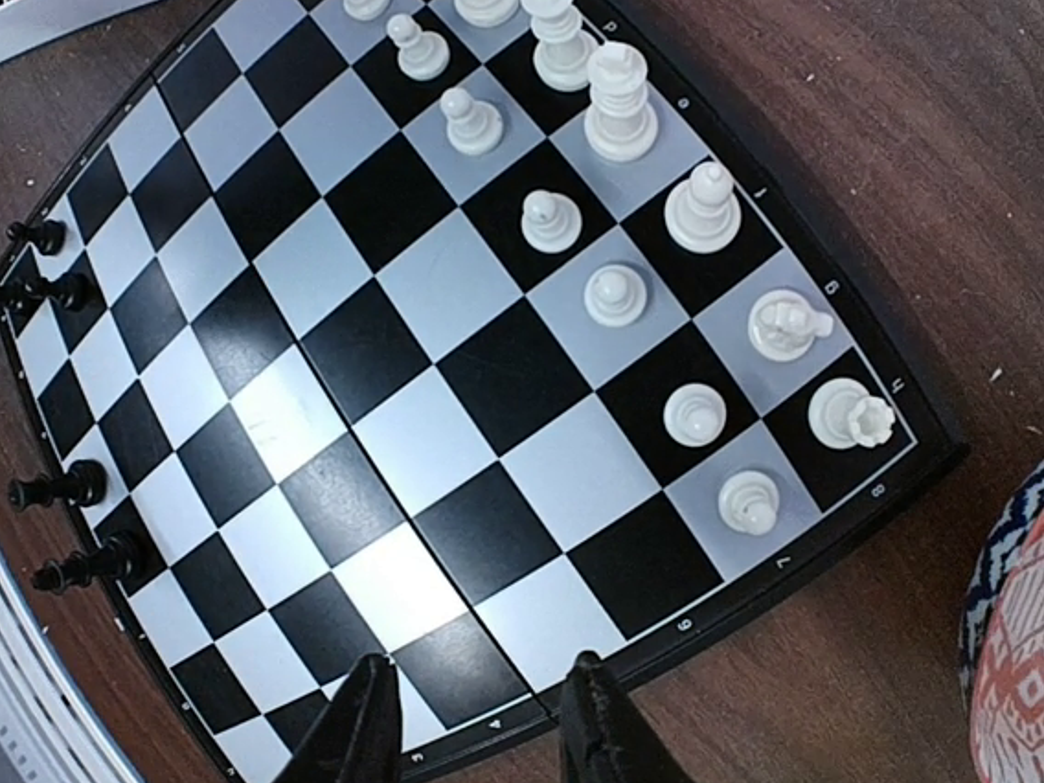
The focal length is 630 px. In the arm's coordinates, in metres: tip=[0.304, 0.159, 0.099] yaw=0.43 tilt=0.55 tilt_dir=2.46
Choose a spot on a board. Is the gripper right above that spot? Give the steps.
Board: pixel (368, 425)
Going straight down, the gripper lands at: (550, 567)
Gap right in the picture ≈ -0.051 m
Gap up in the picture ≈ 0.039 m
Picture right, in the arm's axes = (cos(yaw), sin(yaw)) = (cos(0.43), sin(0.43)) = (0.909, 0.417)
Picture up, in the arm's axes = (-sin(yaw), cos(yaw)) = (-0.417, 0.909)
Move = gap right × picture right + gap up × picture up = -0.051 × (0.909, 0.417) + 0.039 × (-0.417, 0.909) = (-0.063, 0.014) m
Goal = tip + move = (0.304, 0.159) + (-0.063, 0.014) = (0.241, 0.173) m
Distance to move = √((-0.063)² + 0.014²) = 0.065 m
Lined up (within 0.02 m)? 0.065 ≥ 0.02, so no
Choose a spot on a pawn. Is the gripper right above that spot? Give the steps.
Pawn: pixel (425, 56)
Going straight down, the gripper lands at: (550, 567)
Gap right in the picture ≈ -0.030 m
Gap up in the picture ≈ 0.146 m
Picture right, in the arm's axes = (cos(yaw), sin(yaw)) = (cos(0.43), sin(0.43)) = (0.909, 0.417)
Picture up, in the arm's axes = (-sin(yaw), cos(yaw)) = (-0.417, 0.909)
Move = gap right × picture right + gap up × picture up = -0.030 × (0.909, 0.417) + 0.146 × (-0.417, 0.909) = (-0.088, 0.120) m
Goal = tip + move = (0.304, 0.159) + (-0.088, 0.120) = (0.216, 0.279) m
Distance to move = √((-0.088)² + 0.120²) = 0.149 m
Lined up (within 0.02 m)? 0.149 ≥ 0.02, so no
